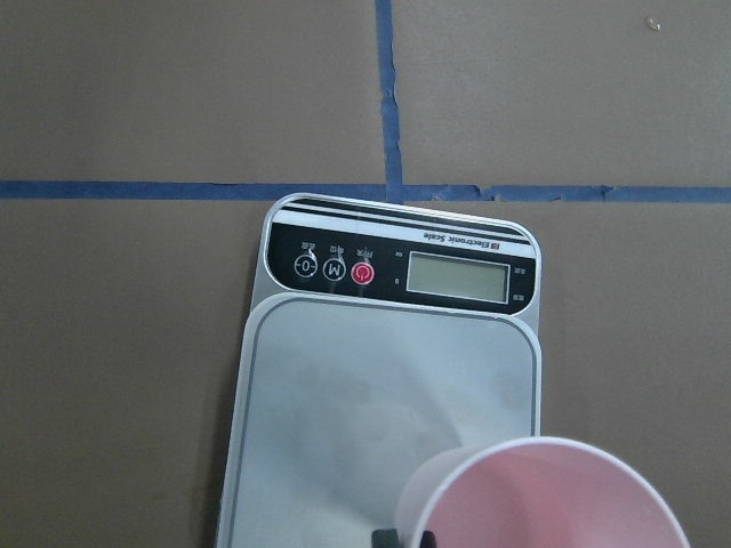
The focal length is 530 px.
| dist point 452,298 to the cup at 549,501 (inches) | 4.2 |
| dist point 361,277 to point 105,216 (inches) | 5.6 |
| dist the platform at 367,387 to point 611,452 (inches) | 5.9 |
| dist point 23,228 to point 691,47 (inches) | 16.5 |
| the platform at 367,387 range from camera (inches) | 10.0 |
